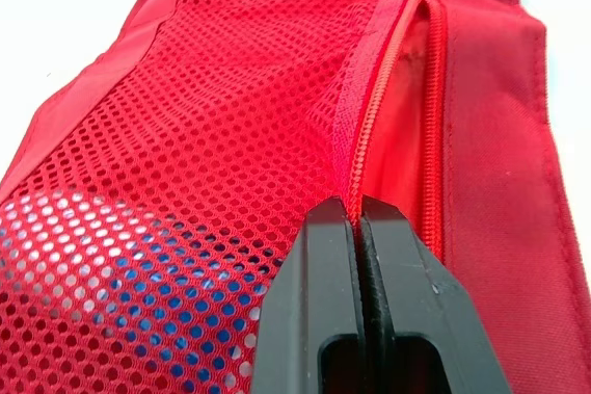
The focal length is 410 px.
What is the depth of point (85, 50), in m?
0.214
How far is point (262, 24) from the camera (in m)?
0.168
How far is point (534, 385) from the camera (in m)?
0.088
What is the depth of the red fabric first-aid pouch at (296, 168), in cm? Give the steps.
Actual size ≈ 18.3 cm
Endpoints: (8, 169), (557, 168)
Apparent size = √((557 − 8)² + (169 − 168)²) = 549 px
Depth = focal length × actual size / apparent size = 410 × 18.3 / 549 = 13.7 cm
